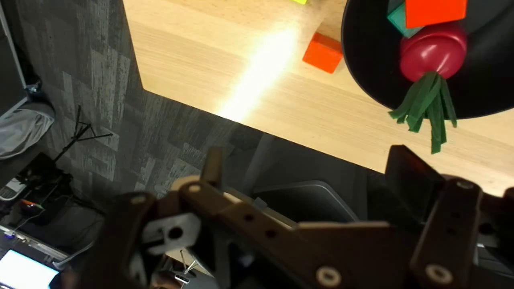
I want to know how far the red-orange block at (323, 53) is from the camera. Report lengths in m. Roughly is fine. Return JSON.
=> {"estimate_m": 0.31}
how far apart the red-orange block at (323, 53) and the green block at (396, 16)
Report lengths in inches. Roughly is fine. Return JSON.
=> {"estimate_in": 3}
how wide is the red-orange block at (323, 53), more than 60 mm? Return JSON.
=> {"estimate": false}
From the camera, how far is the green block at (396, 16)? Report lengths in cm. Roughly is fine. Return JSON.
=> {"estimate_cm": 24}
